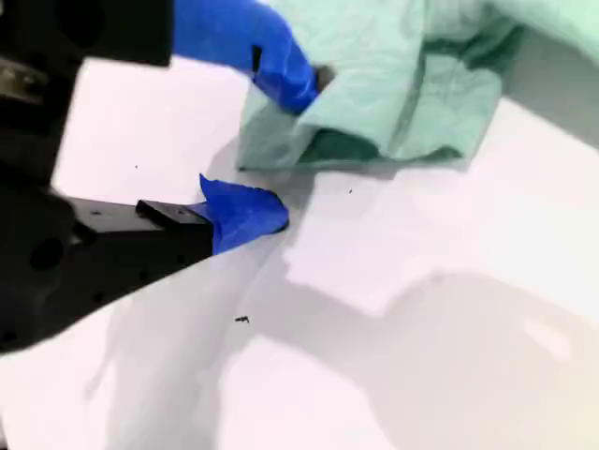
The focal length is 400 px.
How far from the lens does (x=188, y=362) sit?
0.499 feet

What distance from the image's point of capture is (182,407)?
0.485ft

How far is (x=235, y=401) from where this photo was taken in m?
0.14

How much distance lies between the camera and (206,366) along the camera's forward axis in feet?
0.48

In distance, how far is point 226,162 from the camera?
0.544ft

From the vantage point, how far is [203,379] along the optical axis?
146mm

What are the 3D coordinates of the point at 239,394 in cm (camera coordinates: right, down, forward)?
(-2.7, 6.4, 13.5)

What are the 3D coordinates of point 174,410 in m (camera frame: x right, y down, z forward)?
(-0.053, 0.077, 0.150)

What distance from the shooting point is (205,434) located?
13.8 centimetres

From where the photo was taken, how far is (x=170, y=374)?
0.512ft

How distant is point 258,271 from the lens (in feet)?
0.47

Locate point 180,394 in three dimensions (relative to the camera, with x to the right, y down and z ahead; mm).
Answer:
(-51, 71, 150)
